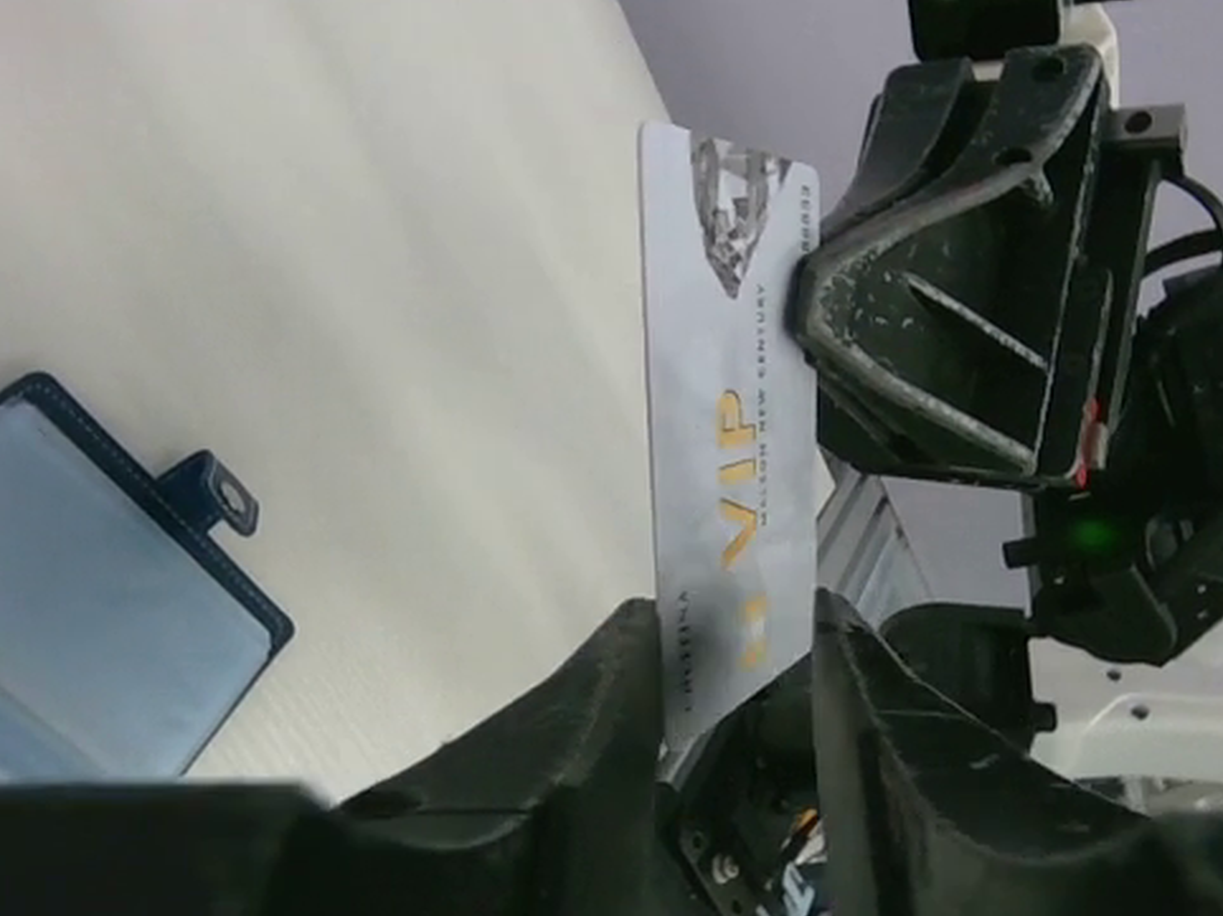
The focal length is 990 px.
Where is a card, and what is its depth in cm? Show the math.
Pixel: (729, 211)
Endpoints: (728, 142), (747, 698)
Size in the image = sqrt((747 - 728)^2 + (698 - 142)^2) = 556 px
True size: about 8.5 cm
Depth = focal length * true size / size in the image = 990 * 8.5 / 556 = 15.1 cm
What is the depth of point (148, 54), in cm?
32.3
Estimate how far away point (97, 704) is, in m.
0.249
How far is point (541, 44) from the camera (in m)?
0.540
